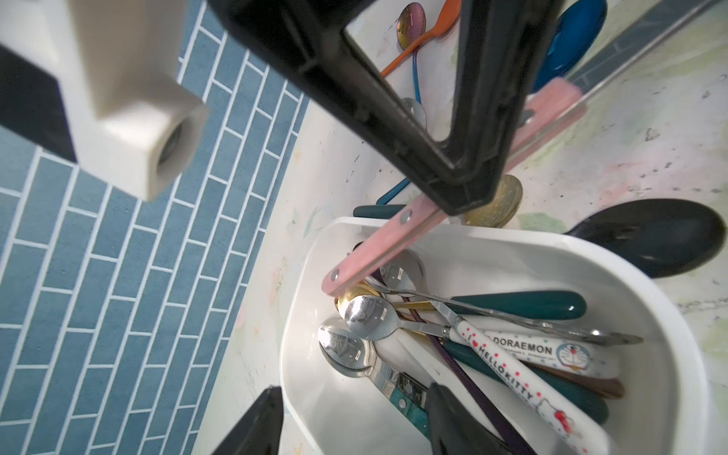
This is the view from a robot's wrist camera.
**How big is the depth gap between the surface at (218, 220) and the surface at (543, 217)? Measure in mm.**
The gap is 360 mm.

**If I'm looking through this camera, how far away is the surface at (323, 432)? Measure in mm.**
It's about 204 mm away.

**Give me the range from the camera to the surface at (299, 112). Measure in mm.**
Its depth is about 568 mm.

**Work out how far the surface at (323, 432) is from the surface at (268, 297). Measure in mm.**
My estimate is 285 mm.

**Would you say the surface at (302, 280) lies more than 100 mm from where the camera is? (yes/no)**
Yes

